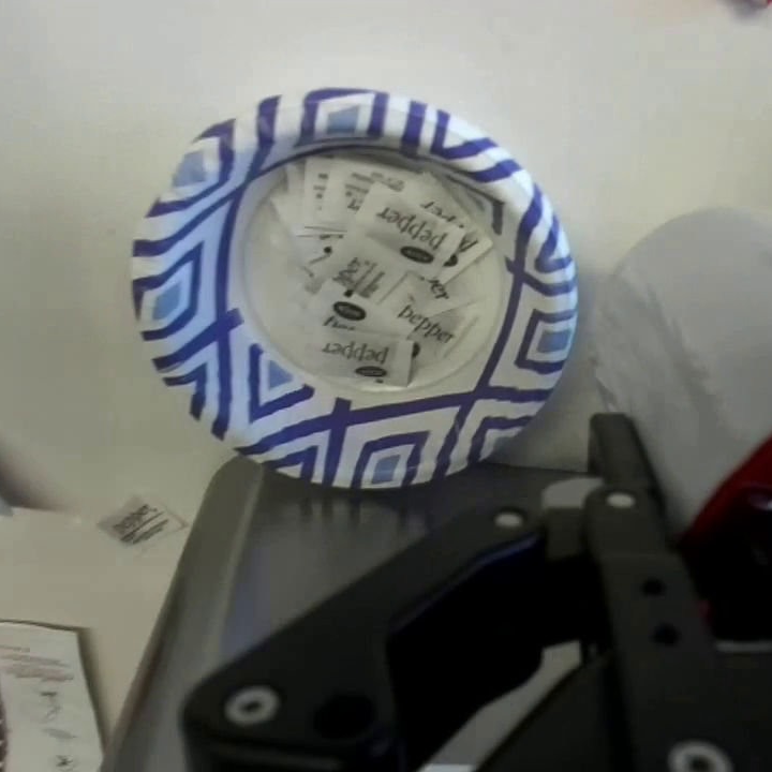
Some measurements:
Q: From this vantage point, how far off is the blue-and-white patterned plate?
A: 31.2 cm
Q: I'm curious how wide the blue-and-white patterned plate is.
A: 14.7 cm
